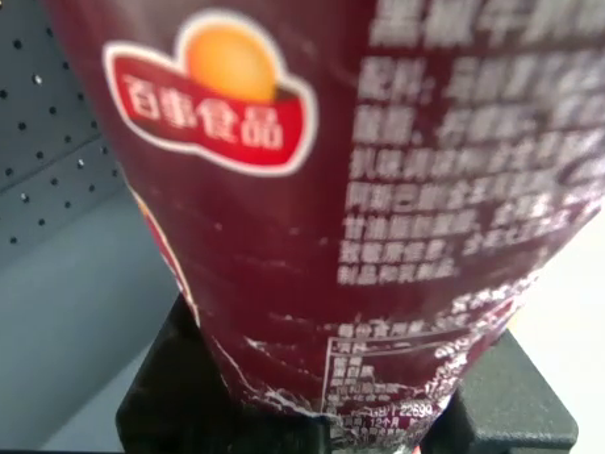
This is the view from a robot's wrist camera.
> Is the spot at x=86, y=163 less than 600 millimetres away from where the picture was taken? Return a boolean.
true
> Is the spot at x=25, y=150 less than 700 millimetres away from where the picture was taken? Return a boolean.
true
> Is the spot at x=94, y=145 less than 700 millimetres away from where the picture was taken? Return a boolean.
true
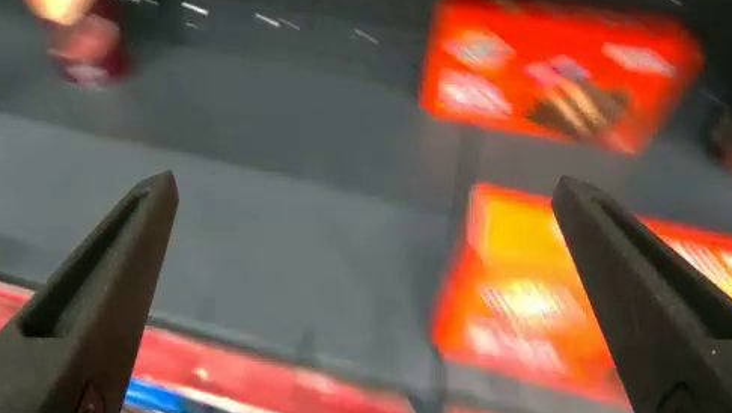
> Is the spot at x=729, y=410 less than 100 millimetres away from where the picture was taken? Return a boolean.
true
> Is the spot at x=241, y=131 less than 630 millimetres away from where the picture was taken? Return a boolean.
true
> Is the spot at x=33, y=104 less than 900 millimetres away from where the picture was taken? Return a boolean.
true
